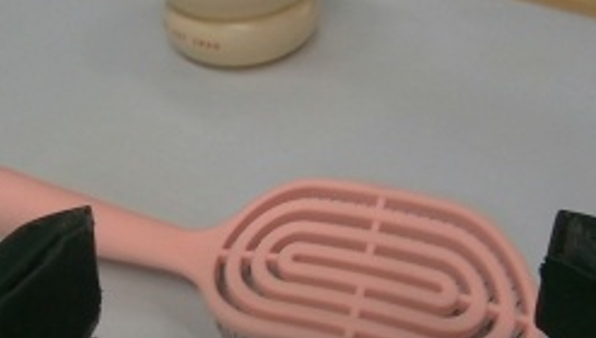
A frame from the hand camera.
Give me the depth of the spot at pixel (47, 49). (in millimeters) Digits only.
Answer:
363
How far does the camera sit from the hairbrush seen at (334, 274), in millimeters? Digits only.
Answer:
180
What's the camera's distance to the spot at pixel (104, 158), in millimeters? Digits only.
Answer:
276
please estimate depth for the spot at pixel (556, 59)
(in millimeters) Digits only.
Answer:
333
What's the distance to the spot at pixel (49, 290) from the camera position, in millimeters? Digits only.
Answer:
71
